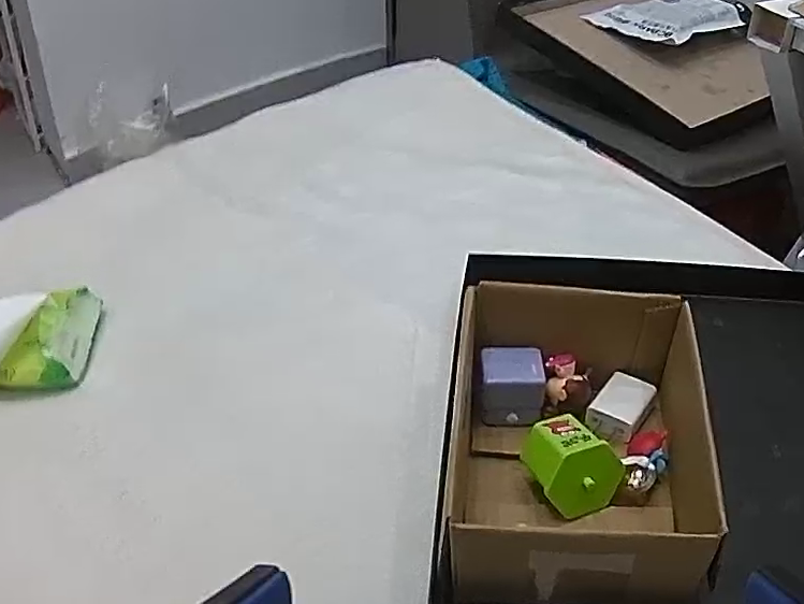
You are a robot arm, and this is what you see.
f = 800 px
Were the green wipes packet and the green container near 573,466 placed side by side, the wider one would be the green wipes packet.
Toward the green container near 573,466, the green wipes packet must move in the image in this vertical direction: down.
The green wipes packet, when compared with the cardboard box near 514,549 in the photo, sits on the left.
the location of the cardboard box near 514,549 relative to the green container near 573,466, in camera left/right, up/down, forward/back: 3.6 cm left, 3.8 cm down and 7.1 cm back
